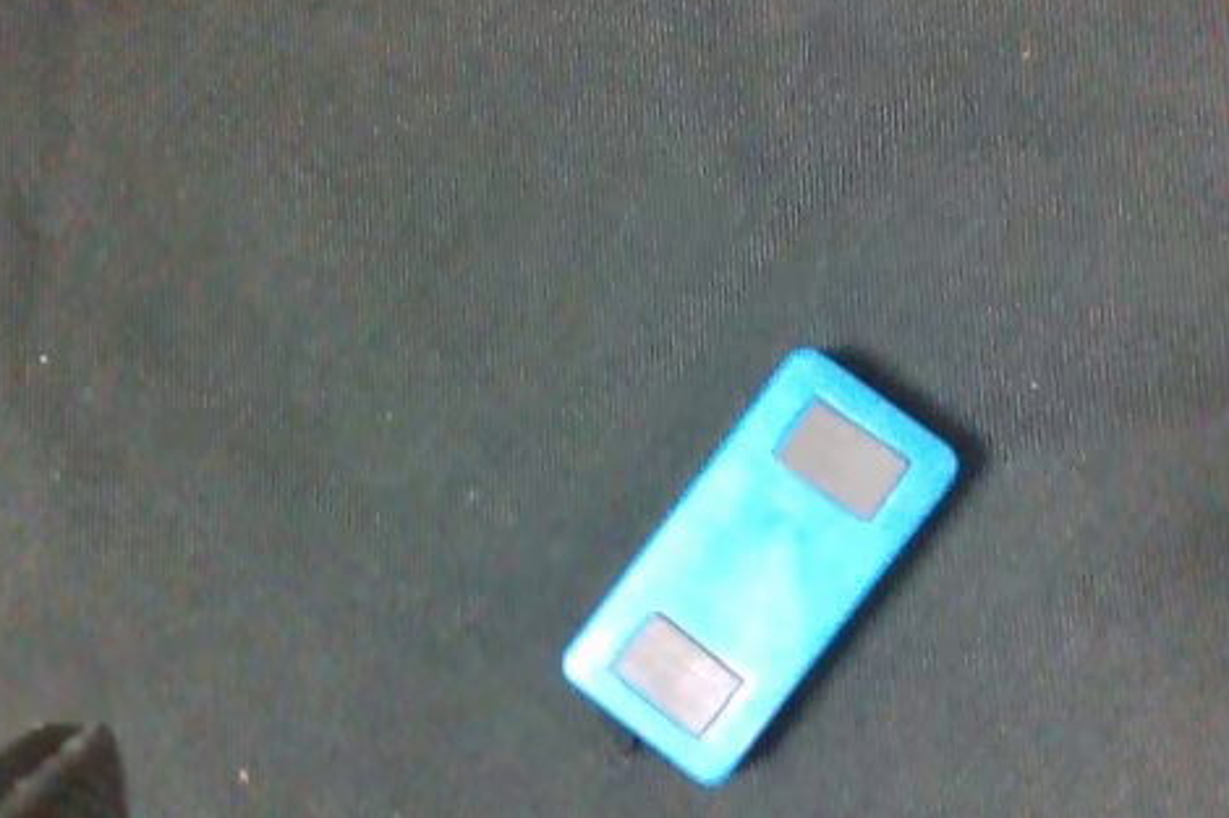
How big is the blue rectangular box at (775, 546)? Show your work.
Physical span: about 11.2 cm
Endpoints: (630, 736), (890, 398)
Span in pixels = sqrt((890 - 630)^2 + (736 - 398)^2) = 426 px
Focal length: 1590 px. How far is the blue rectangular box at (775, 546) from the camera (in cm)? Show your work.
Depth = focal length * physical span / span in pixels = 1590 * 11.2 / 426 = 41.8 cm
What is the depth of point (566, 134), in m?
0.458
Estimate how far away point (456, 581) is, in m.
0.454
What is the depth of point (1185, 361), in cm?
42.6
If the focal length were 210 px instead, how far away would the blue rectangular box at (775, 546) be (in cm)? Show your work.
Depth = focal length * physical span / span in pixels = 210 * 11.2 / 426 = 5.5 cm
